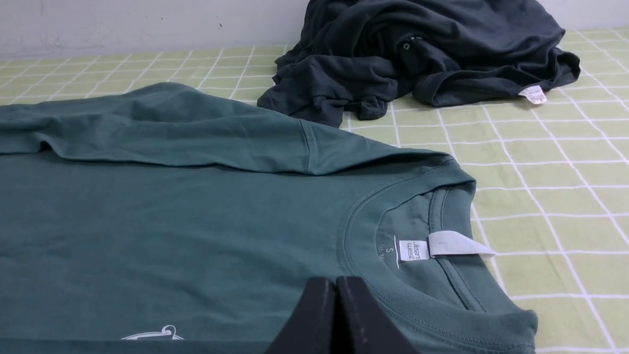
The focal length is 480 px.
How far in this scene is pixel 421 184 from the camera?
15.94 inches

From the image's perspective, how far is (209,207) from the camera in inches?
15.83

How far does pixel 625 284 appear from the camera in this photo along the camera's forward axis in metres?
0.300

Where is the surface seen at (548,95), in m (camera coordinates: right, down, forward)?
(0.253, -0.089, 0.524)

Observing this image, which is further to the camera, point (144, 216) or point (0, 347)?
point (144, 216)

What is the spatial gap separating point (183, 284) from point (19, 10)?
0.625 meters

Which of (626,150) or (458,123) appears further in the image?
(458,123)

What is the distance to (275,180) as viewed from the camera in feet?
1.409

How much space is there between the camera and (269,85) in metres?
0.603

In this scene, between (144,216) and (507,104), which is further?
(507,104)

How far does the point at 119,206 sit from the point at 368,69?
28.0cm

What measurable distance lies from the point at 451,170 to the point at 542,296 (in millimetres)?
141

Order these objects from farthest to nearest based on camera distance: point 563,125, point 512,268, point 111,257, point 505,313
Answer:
1. point 563,125
2. point 111,257
3. point 512,268
4. point 505,313

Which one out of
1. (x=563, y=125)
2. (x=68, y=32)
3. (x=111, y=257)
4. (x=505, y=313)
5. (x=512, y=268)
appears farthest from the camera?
(x=68, y=32)

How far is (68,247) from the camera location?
37.2 centimetres

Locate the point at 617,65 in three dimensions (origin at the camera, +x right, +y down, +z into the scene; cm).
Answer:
(36.4, -13.5, 58.0)

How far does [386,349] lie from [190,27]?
73.1 centimetres

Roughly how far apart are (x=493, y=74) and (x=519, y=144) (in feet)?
0.329

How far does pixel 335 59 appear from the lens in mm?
518

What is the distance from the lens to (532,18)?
1.791 feet

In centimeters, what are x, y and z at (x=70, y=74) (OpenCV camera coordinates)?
(-34.4, -14.5, 68.9)

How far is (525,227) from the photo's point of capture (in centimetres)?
35.0

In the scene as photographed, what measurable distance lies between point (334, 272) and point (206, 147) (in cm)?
20.3
